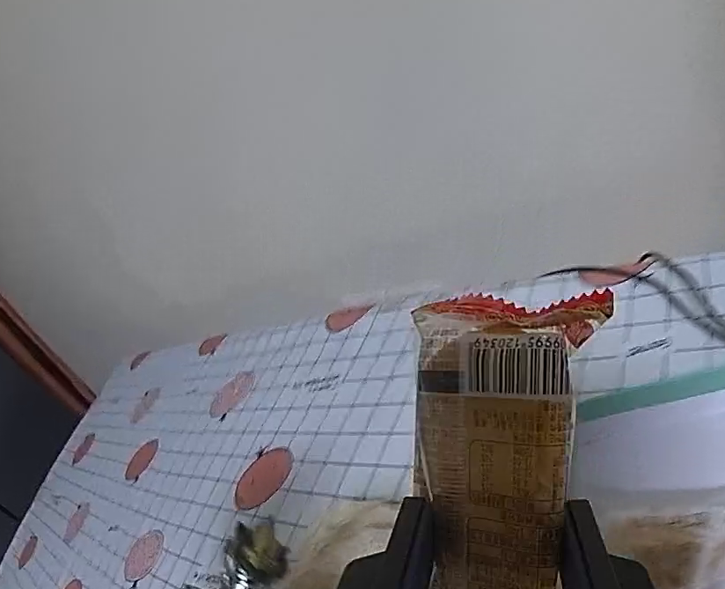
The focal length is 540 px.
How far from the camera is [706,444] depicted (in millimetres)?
233

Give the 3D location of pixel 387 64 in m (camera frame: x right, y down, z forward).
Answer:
(0.013, -0.205, 0.454)

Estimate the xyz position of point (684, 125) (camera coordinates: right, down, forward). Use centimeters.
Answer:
(24.1, -14.2, 35.5)

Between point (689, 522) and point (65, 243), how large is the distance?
3.863 ft

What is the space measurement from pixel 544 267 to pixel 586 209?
3.33 inches

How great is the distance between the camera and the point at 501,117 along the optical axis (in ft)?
1.434

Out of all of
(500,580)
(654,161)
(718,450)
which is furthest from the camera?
(654,161)

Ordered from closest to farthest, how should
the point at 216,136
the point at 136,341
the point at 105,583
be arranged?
the point at 105,583, the point at 216,136, the point at 136,341

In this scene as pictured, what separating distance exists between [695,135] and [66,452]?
108.7 centimetres

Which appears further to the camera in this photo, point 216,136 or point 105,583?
point 216,136

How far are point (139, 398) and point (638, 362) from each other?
0.764m

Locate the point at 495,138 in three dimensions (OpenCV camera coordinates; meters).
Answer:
(0.111, -0.139, 0.454)

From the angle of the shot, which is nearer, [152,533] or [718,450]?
[718,450]

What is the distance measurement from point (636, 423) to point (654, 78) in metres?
0.262

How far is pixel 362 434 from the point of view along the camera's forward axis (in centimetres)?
42.4

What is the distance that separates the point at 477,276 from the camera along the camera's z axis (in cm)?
57.1

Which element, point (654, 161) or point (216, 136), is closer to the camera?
point (654, 161)

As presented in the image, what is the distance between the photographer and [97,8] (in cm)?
57.0

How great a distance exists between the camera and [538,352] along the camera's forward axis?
102mm

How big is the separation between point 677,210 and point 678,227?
1.8 cm

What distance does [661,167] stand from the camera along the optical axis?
0.390m

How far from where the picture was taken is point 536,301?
0.417m

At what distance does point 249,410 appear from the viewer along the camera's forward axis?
0.565 metres
